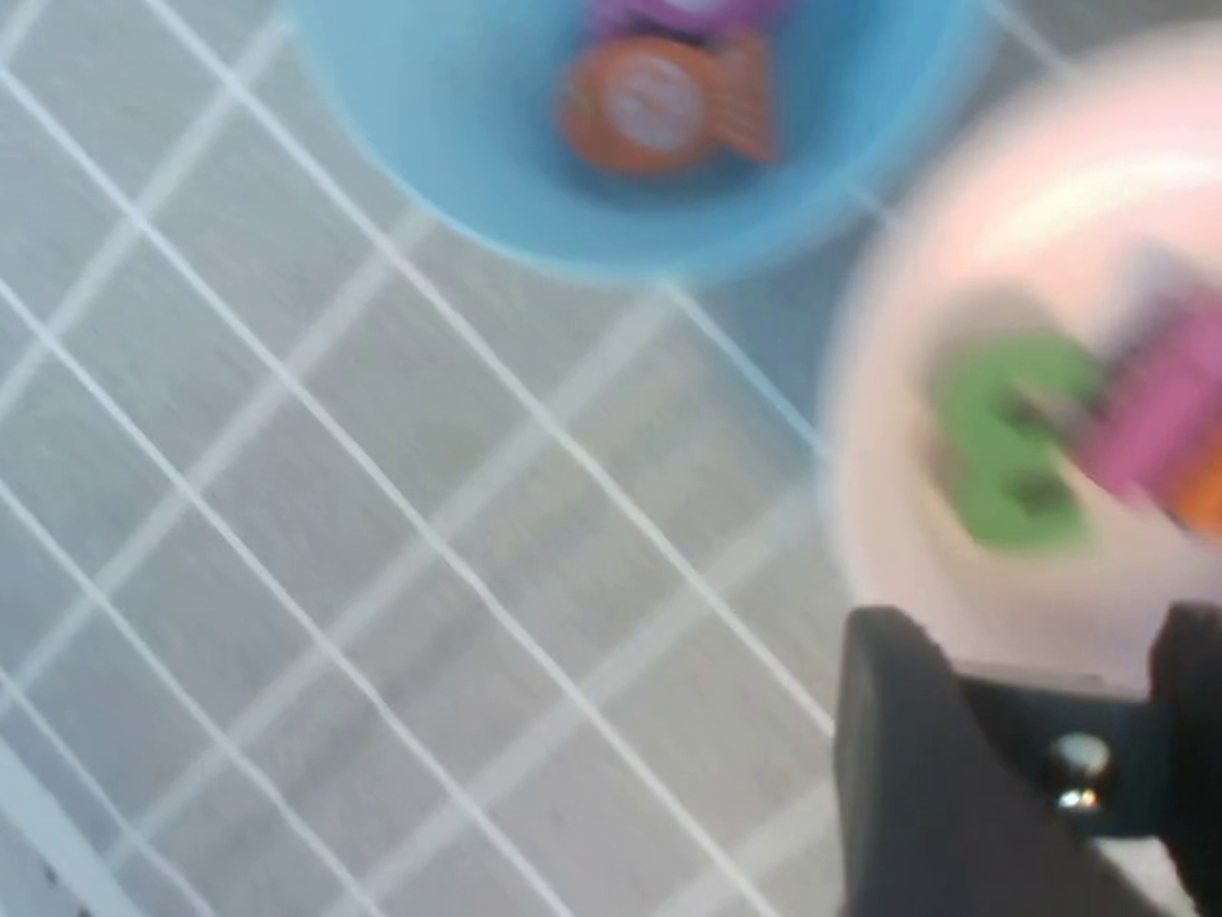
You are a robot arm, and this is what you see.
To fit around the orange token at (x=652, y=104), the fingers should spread 2.3 centimeters.
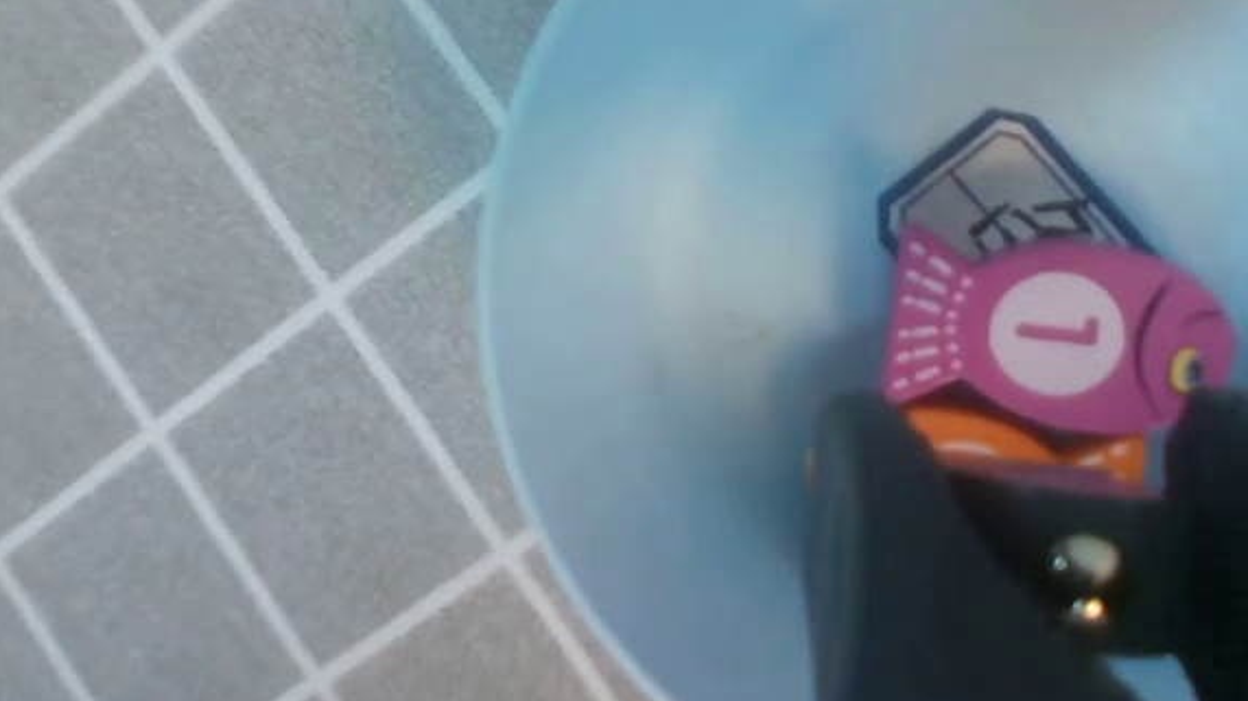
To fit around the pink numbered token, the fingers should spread 2.3 centimeters.
